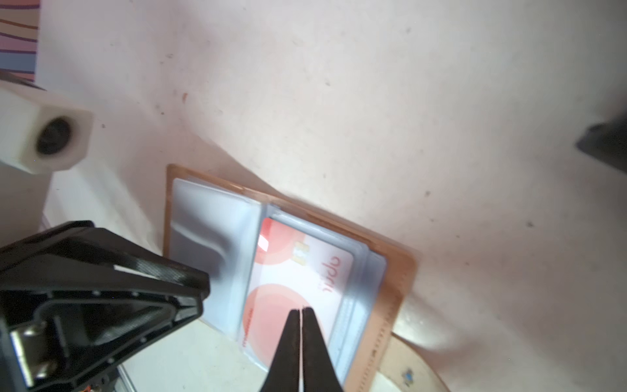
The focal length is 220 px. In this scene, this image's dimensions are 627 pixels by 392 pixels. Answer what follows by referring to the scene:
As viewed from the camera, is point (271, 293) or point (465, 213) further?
point (271, 293)

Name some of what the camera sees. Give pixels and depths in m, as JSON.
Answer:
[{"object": "big red circle", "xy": [276, 312], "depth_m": 0.133}]

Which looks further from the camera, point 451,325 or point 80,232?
point 80,232

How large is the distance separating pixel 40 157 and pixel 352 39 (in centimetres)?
15.7

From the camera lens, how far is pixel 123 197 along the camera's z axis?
0.717 feet

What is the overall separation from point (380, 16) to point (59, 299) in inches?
7.64

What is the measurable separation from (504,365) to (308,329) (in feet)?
0.28

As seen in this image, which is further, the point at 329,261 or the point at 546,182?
the point at 329,261

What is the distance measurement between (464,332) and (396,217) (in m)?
0.06

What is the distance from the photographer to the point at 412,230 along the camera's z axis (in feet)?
0.33

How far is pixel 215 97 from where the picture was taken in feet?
0.48

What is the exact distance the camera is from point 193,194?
15.7 centimetres

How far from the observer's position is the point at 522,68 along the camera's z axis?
80 millimetres

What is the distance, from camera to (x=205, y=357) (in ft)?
0.60

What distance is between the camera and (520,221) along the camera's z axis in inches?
3.31

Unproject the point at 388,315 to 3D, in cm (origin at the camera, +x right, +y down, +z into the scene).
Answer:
(4.4, 5.6, 11.1)

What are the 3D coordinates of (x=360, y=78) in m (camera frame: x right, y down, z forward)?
(0.028, -0.051, 0.103)

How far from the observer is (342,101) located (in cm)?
10.8
